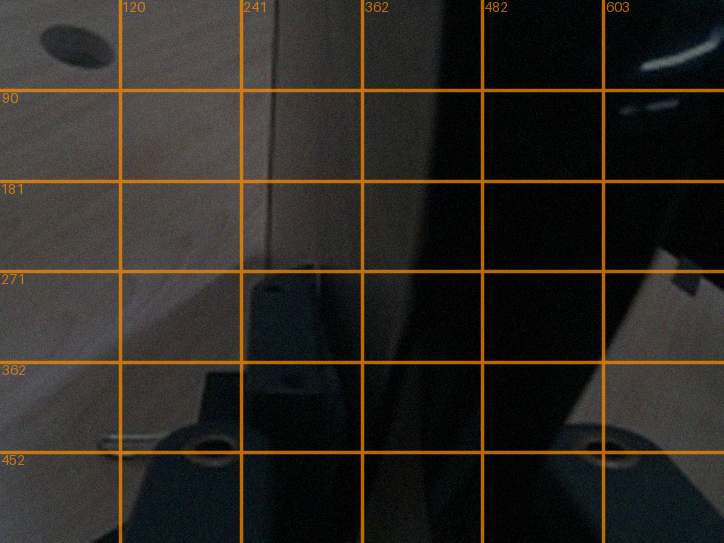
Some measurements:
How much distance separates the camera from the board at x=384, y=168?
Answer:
Approximately 6.6cm.
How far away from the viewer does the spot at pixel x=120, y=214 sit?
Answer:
41.1cm from the camera.
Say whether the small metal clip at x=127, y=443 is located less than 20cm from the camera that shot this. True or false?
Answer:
False
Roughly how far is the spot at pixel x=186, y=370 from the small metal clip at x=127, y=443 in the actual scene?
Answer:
They're about 5.2cm apart.
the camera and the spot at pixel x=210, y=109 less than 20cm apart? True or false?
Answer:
False
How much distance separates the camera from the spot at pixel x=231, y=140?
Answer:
Maybe 49.9cm.
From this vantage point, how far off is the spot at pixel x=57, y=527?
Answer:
Looks like 27.8cm.
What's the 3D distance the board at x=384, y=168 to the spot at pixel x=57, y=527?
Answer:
My estimate is 26.6cm.
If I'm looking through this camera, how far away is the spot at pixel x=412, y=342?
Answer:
6.1cm or so.
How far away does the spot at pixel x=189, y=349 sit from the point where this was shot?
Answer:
I'd estimate 36.7cm.
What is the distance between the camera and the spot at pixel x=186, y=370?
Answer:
35.7cm from the camera.
